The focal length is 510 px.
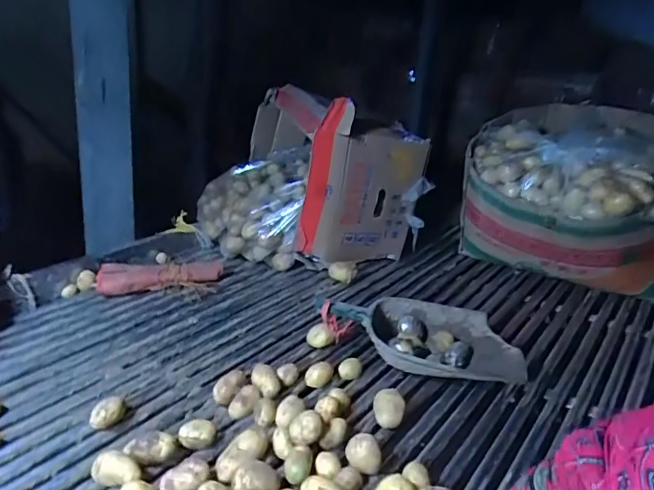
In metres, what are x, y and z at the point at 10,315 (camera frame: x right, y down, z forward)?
(-0.545, 0.122, 0.886)

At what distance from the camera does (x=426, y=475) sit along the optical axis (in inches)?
22.70

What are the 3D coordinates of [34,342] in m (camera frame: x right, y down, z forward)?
(-0.481, 0.161, 0.847)

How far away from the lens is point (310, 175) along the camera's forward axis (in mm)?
1057

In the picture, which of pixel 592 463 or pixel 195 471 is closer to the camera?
pixel 592 463

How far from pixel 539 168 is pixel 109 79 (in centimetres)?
87.8

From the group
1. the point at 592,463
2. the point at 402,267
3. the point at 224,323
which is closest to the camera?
the point at 592,463

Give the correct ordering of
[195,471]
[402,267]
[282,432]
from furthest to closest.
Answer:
[402,267] → [282,432] → [195,471]

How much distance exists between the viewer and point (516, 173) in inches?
41.01

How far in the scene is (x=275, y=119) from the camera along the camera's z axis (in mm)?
1347

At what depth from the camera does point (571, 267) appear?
1.035 meters

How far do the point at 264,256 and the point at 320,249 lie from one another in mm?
124

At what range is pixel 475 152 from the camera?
46.70 inches

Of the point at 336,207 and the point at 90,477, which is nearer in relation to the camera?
the point at 90,477

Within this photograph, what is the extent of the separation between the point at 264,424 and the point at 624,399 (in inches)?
20.67

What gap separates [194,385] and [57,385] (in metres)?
0.195

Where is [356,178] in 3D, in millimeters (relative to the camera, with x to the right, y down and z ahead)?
(63, -140, 1079)

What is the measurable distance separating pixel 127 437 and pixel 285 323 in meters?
0.355

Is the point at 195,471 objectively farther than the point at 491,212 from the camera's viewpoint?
No

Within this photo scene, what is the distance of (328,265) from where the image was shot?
3.738ft

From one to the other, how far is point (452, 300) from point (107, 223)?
0.755 meters

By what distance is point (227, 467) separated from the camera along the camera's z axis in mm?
572

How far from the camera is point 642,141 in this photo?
1.056 m
